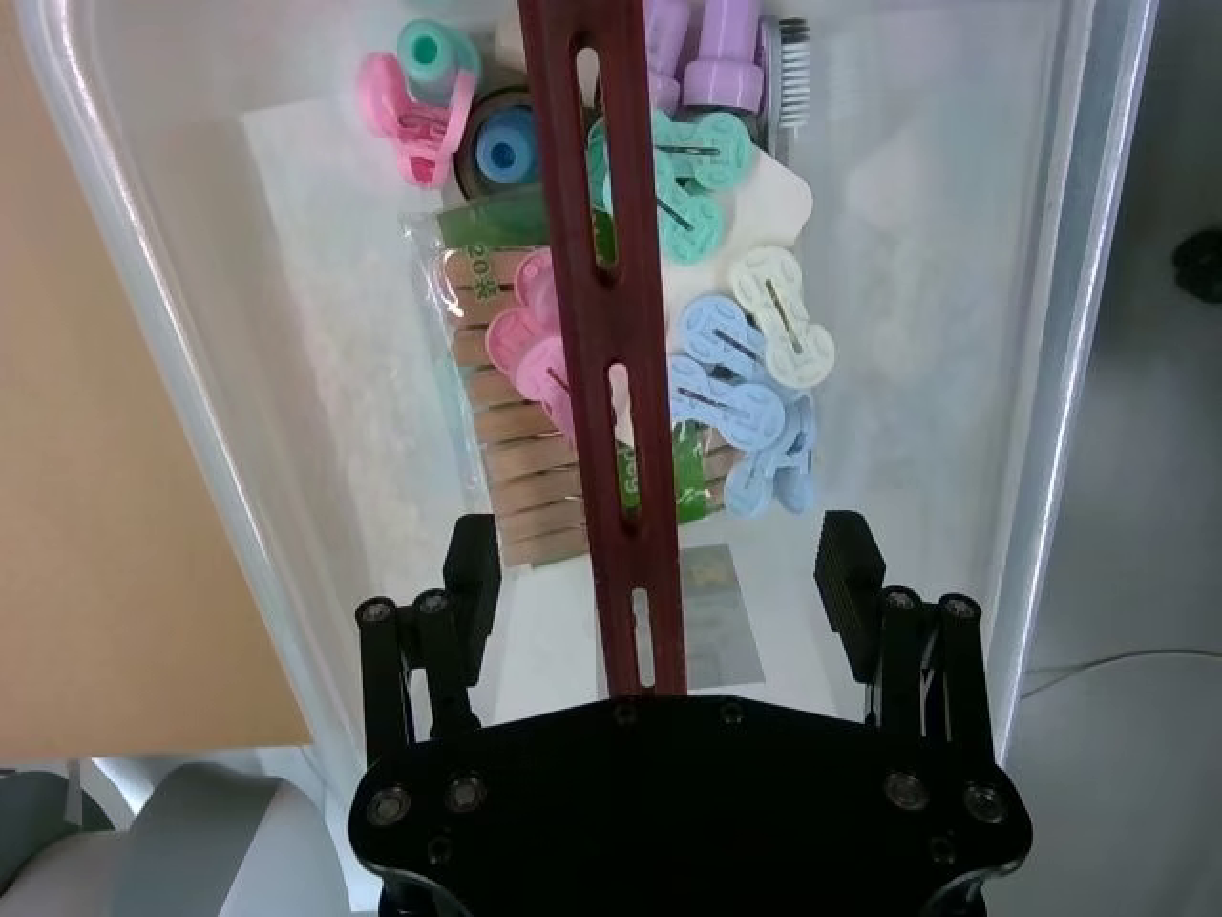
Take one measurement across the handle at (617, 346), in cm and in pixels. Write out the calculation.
Actual span: about 1.8 cm
Edges: (566, 350), (665, 343)
Span in pixels = sqrt((665 - 566)^2 + (350 - 343)^2) = 99 px
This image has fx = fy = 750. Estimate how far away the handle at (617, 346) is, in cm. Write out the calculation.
Distance from the camera = focal length * actual span / span in pixels = 750 * 1.8 / 99 = 13.6 cm
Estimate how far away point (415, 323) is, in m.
0.30
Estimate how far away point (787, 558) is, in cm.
32.9
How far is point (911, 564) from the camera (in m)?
0.35
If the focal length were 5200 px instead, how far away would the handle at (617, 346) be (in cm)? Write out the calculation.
Distance from the camera = focal length * actual span / span in pixels = 5200 * 1.8 / 99 = 94.5 cm
